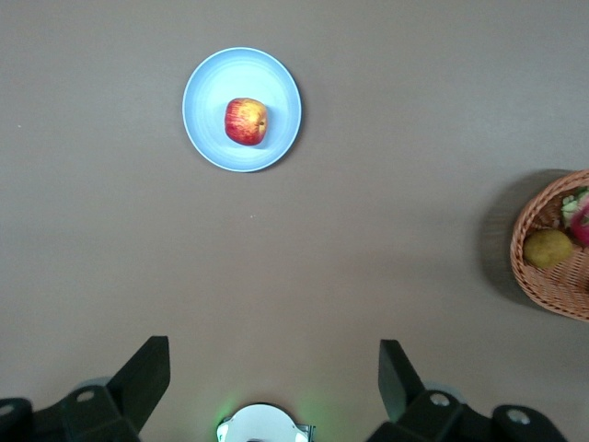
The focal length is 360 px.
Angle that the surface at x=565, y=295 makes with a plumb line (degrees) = 50 deg
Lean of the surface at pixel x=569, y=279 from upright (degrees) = 88 deg
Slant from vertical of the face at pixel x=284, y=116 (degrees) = 78 deg
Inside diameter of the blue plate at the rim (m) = 0.187 m
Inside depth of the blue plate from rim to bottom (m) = 0.015 m
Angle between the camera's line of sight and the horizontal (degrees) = 78 deg
